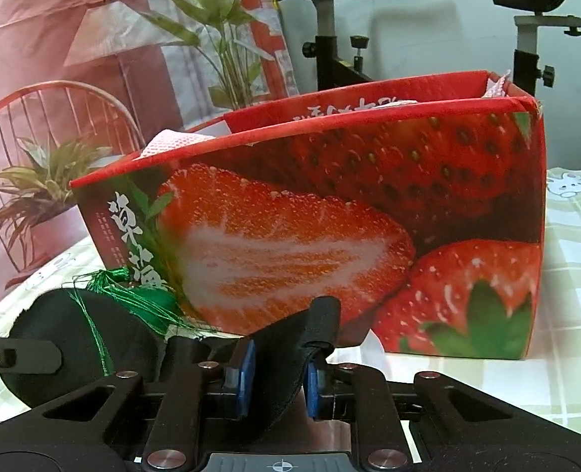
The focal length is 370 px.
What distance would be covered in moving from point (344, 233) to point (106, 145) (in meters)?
0.661

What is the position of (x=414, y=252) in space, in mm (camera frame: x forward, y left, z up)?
(163, -56, -7)

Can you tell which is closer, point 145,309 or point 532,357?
point 532,357

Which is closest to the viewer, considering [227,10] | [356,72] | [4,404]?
[4,404]

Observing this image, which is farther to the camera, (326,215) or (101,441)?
(326,215)

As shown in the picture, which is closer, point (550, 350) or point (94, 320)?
point (550, 350)

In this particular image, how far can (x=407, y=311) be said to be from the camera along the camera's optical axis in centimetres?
18.0

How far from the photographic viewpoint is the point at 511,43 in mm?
907

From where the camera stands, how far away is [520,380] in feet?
0.494

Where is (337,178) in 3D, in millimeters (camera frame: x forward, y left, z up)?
(163, -21, 25)

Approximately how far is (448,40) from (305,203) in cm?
118.9

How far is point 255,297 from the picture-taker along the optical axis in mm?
221

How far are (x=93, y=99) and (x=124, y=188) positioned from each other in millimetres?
553

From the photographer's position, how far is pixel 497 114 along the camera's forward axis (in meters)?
0.120

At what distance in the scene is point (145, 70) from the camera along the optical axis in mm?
713

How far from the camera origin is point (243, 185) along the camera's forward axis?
0.186 metres

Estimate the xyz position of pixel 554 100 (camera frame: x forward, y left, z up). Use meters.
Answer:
(0.897, -0.822, 0.438)

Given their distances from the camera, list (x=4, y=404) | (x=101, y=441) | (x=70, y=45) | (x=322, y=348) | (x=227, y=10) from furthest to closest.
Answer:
(x=227, y=10) → (x=70, y=45) → (x=4, y=404) → (x=322, y=348) → (x=101, y=441)

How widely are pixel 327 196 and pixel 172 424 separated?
0.126m

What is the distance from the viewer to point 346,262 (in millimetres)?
181

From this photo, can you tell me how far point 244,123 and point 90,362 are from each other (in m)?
0.323

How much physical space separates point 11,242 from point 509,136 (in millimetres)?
727

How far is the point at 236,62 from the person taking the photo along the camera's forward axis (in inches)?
34.84
